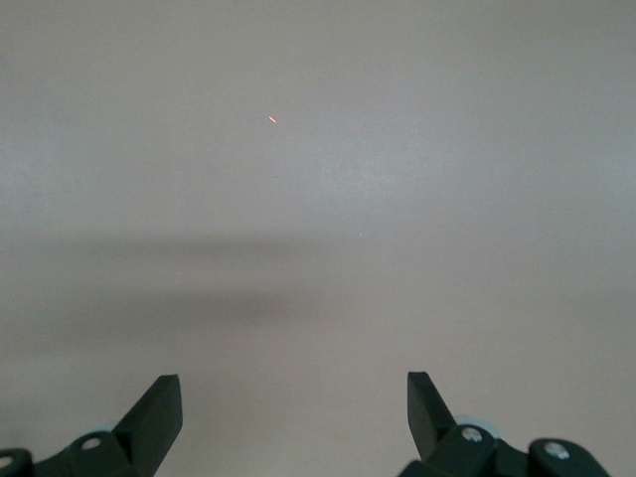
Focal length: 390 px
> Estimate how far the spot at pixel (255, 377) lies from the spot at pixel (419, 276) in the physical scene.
~28 cm
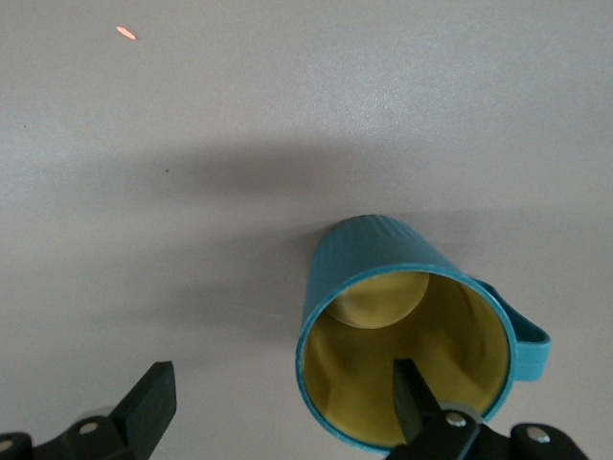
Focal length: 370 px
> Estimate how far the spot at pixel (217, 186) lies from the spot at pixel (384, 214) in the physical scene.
~10 cm
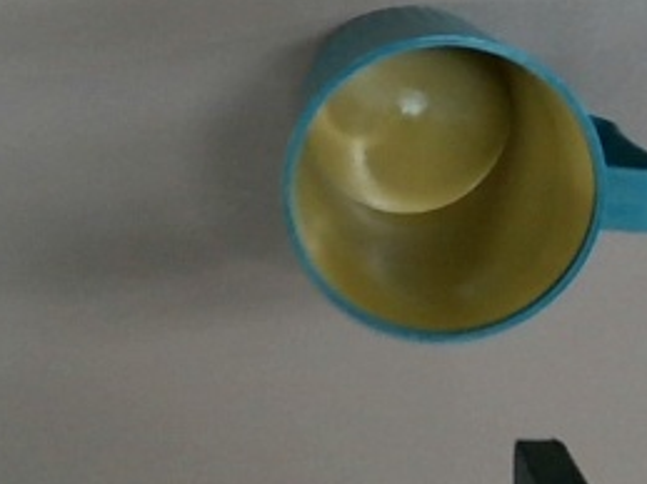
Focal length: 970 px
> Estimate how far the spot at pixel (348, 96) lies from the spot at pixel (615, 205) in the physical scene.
~11 cm
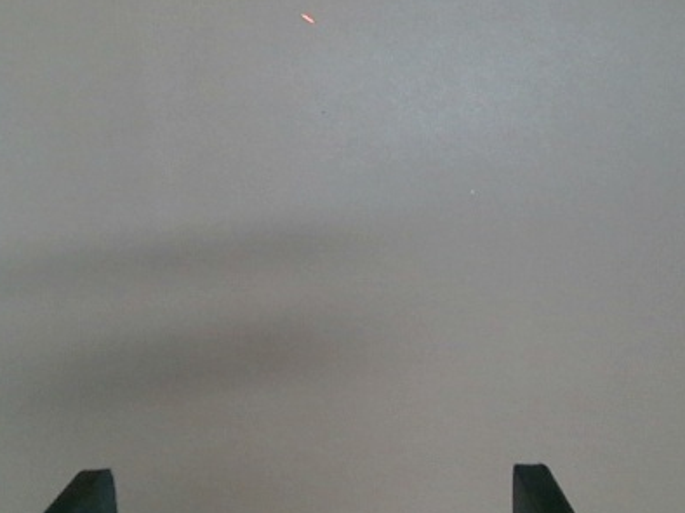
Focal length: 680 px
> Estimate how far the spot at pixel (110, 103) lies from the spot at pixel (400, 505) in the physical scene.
~43 cm
